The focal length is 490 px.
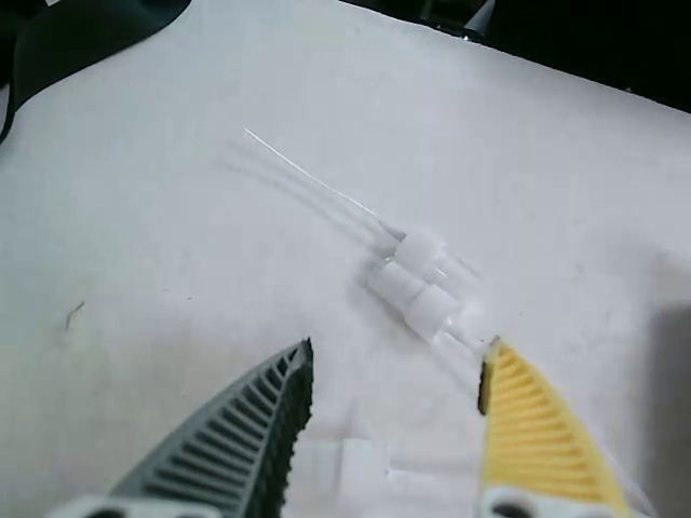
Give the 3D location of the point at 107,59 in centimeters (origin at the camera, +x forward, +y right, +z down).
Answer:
(32.4, -15.8, -13.3)

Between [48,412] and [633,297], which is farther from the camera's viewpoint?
[633,297]

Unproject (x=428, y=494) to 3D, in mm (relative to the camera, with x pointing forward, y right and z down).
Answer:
(185, 31, 88)

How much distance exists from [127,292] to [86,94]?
0.153 metres

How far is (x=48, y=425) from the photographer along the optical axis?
182 millimetres

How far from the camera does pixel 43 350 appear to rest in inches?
7.84

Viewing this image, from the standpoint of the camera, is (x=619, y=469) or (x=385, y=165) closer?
(x=619, y=469)

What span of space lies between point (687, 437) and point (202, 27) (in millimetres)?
388

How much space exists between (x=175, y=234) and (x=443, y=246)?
13.6 centimetres

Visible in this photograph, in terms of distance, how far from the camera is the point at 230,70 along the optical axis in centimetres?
33.5

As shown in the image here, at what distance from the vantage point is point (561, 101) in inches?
14.27

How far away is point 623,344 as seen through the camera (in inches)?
9.42

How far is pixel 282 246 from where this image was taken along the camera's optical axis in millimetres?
248

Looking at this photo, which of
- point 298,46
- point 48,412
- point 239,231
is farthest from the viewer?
point 298,46

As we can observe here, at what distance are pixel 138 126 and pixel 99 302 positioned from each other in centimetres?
12.2

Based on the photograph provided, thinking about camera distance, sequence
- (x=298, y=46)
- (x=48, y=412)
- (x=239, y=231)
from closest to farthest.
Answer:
(x=48, y=412), (x=239, y=231), (x=298, y=46)

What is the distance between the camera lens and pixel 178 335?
211mm

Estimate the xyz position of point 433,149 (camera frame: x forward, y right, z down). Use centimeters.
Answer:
(31.2, 5.6, -7.1)

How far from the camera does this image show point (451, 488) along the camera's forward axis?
188mm

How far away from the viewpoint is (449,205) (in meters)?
0.283

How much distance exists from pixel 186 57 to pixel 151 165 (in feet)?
0.359

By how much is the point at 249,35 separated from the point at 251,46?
0.015 m
